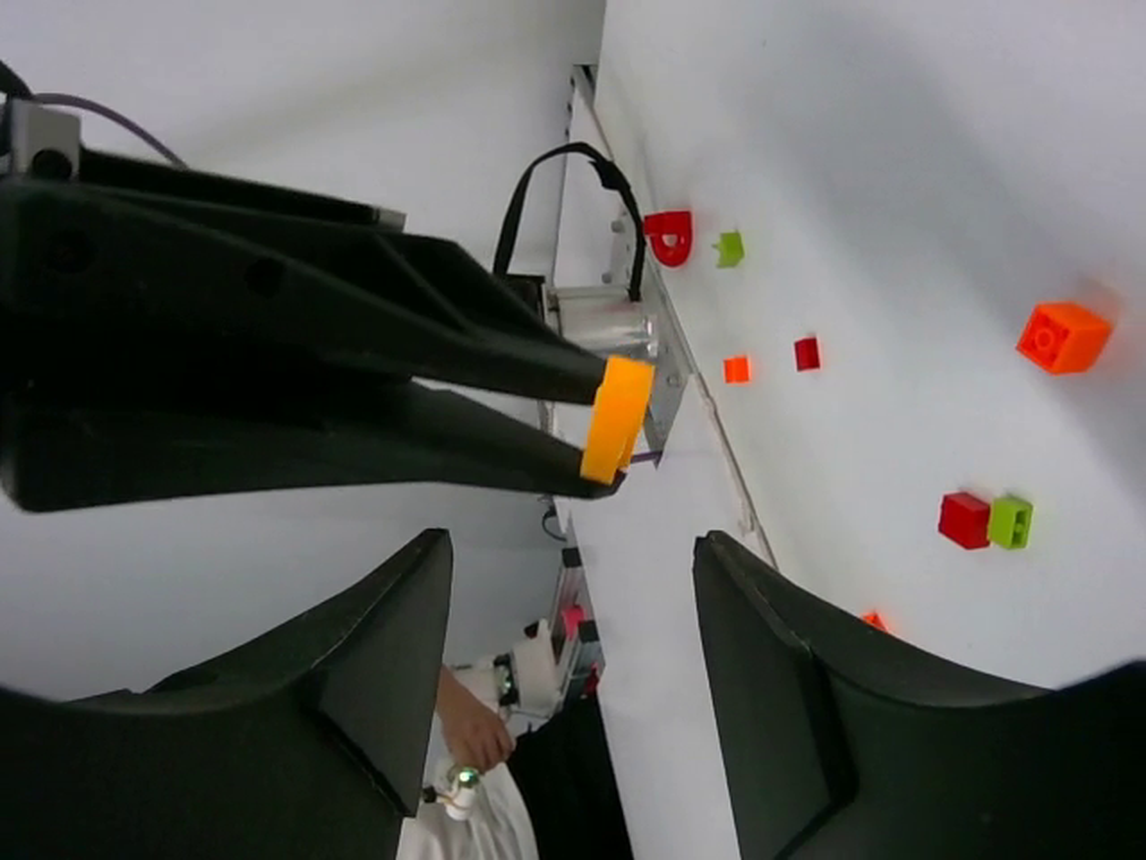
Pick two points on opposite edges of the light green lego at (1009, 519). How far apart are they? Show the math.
Actual size ≈ 1.7 cm
Endpoints: (1005, 546), (1014, 497)
Size in pixels = √((1014 − 1005)² + (546 − 497)²) = 50 px
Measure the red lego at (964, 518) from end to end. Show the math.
Actual size ≈ 2.0 cm
Endpoints: (964, 493), (964, 547)
Size in pixels = 547 − 493 = 54 px
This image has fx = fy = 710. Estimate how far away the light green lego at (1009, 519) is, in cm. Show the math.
Distance = focal length × actual size / size in pixels = 710 × 1.7 / 50 = 24.1 cm
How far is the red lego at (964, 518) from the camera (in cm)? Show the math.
Distance = focal length × actual size / size in pixels = 710 × 2.0 / 54 = 26.3 cm
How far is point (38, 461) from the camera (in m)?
0.132
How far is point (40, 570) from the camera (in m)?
1.198
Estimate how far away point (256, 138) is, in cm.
75.1
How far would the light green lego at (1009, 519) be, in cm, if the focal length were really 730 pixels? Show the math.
Distance = focal length × actual size / size in pixels = 730 × 1.7 / 50 = 24.8 cm
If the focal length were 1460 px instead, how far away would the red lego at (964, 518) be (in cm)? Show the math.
Distance = focal length × actual size / size in pixels = 1460 × 2.0 / 54 = 54.1 cm
